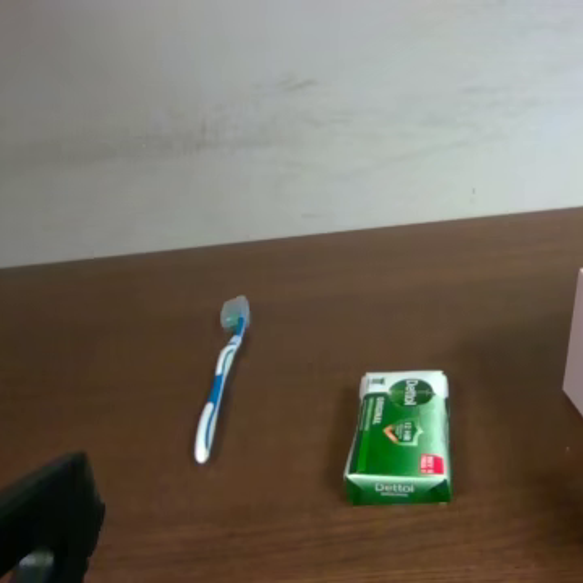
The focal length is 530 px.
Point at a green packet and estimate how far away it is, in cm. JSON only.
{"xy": [397, 467], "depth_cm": 27.9}
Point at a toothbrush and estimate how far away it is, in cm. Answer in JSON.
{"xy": [235, 316], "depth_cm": 46.2}
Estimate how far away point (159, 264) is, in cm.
60.1
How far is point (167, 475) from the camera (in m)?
0.324
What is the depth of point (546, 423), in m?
0.330
